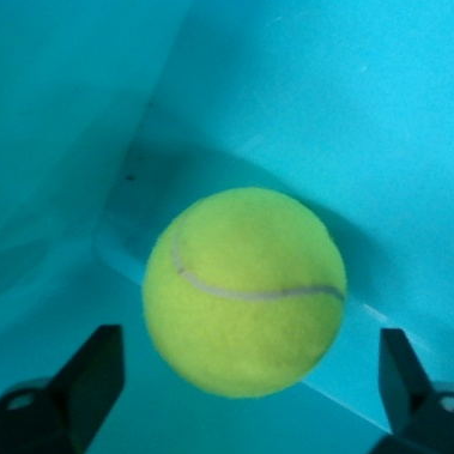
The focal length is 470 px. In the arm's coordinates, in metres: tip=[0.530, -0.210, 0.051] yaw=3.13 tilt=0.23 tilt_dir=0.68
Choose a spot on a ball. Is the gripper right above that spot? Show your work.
Ball: at (244, 291)
Where the gripper would land: (255, 340)
Error right in the image: about -0.001 m
Error up in the image: about 0.023 m
Image right, in the arm's axes = (cos(yaw), sin(yaw)) = (cos(3.13), sin(3.13)) = (-1.000, 0.012)
Image up, in the arm's axes = (-sin(yaw), cos(yaw)) = (-0.012, -1.000)
Move = error right * image right + error up * image up = -0.001 * (-1.000, 0.012) + 0.023 * (-0.012, -1.000) = (0.001, -0.023) m
Goal = tip + move = (0.530, -0.210) + (0.001, -0.023) = (0.531, -0.233) m
Distance to move = sqrt(0.001^2 + (-0.023)^2) = 0.023 m
Lined up (within 0.02 m)? 0.023 >= 0.02, so no
